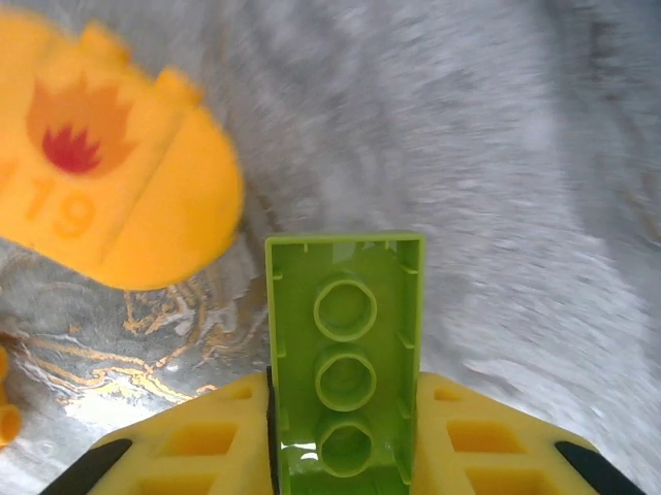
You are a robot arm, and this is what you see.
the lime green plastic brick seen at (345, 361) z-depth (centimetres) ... 9
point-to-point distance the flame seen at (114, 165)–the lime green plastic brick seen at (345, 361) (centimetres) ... 6
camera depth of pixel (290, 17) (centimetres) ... 11
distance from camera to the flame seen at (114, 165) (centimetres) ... 8
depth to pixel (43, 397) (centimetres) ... 11
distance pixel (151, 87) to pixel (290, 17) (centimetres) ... 5
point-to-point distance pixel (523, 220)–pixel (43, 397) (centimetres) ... 15
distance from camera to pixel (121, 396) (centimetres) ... 11
